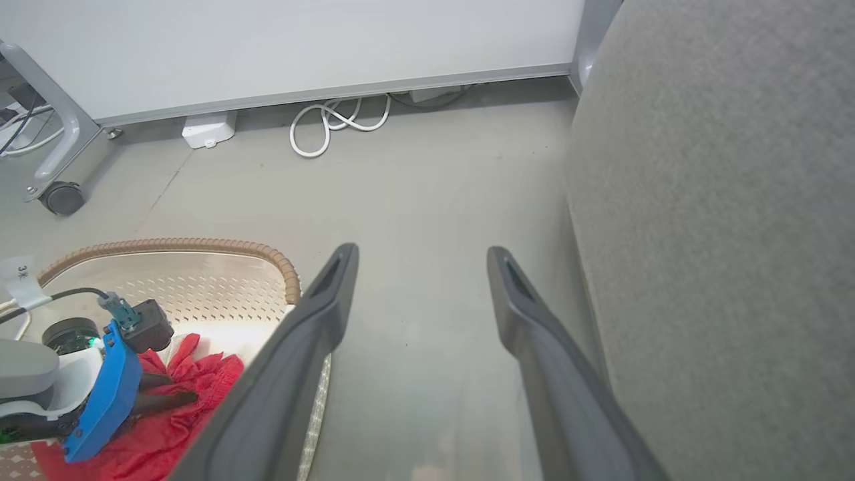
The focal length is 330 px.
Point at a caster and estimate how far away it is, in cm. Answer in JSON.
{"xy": [61, 198], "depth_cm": 57.1}
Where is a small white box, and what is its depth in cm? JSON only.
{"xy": [208, 129], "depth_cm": 64.0}
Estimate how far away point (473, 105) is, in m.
0.622
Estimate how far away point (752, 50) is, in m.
0.116
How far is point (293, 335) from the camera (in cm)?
7.2
